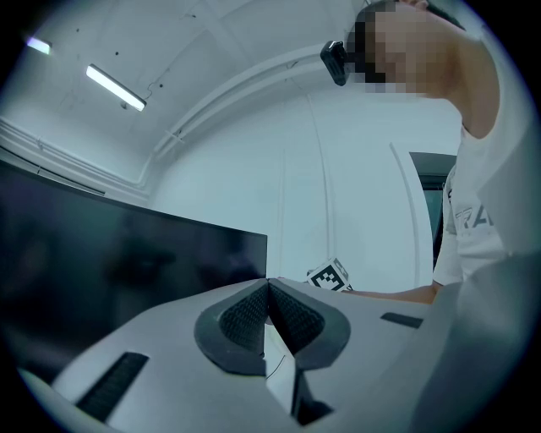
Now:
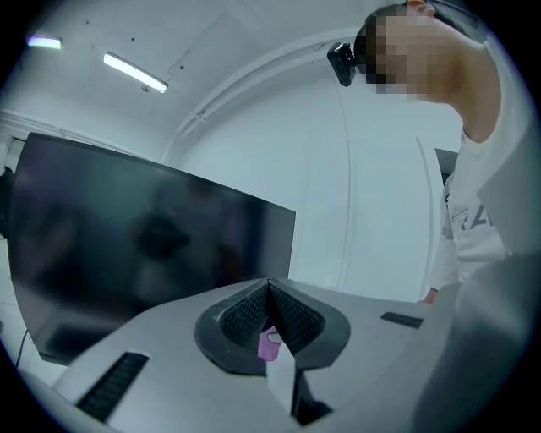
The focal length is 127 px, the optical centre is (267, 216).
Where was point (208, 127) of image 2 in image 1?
[185, 146]
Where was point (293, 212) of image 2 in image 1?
[265, 236]
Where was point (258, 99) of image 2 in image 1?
[234, 118]
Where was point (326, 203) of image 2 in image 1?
[305, 218]
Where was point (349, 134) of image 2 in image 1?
[323, 148]
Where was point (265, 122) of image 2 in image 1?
[241, 140]
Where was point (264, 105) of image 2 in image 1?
[239, 124]
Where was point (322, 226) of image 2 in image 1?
[303, 243]
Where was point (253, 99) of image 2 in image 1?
[229, 118]
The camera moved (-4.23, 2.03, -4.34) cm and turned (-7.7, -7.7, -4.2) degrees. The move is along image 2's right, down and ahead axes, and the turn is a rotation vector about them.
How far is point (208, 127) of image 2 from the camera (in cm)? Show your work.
In image 1: (185, 146)
Lens distortion: too large to triangulate
Estimated depth ~ 225.4 cm
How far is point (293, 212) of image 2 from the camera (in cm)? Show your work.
In image 1: (265, 236)
Lens distortion: small
Without the rotation = (265, 236) rotated by (7.7, 7.7, 4.2) degrees = (281, 219)
Parallax in x = 281 - 293 = -12 px
Pixels from centre = 281 - 267 = 14 px
Depth = (focal length * move right - pixels from centre * move ahead) / parallax = (127 * (-4.23) - 14 * (-4.34)) / (-12) = (-537.21 - (-60.76)) / (-12) = -476.45 / (-12) = 39.7 cm
